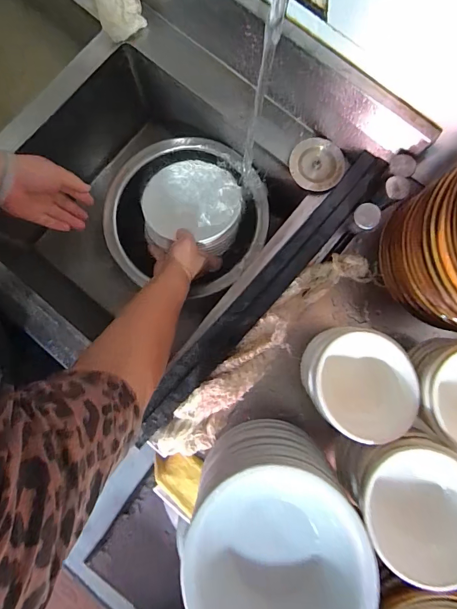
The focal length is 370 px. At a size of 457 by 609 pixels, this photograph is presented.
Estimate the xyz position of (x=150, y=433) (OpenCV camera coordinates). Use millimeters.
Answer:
(-101, 153, 492)

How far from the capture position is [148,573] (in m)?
1.261

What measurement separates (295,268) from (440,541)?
1.019 feet

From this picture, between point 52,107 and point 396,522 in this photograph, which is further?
point 52,107

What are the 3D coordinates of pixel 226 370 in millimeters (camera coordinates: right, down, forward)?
(-5, 80, 520)

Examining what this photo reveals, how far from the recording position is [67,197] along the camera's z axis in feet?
1.808

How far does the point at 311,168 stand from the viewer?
55.4 cm

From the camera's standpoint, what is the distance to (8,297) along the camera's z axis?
1.735 feet

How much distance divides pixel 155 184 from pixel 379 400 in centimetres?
50.2

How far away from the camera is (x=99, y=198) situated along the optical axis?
818 millimetres

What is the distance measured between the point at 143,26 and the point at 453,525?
30.79 inches

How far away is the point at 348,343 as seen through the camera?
16.81 inches

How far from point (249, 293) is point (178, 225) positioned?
224 mm

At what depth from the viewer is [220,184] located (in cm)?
65.3

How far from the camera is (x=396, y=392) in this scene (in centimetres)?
41.6

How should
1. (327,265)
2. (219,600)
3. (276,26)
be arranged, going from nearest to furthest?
1. (219,600)
2. (276,26)
3. (327,265)

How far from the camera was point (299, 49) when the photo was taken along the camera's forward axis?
1.426 feet

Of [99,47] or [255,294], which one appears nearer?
[255,294]

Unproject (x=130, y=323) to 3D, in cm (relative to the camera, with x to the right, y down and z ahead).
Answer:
(-13.1, 1.7, 49.0)

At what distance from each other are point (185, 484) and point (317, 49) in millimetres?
597

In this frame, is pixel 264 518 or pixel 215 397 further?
pixel 215 397

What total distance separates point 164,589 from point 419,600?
1.117m

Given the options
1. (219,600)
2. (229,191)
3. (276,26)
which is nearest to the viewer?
(219,600)
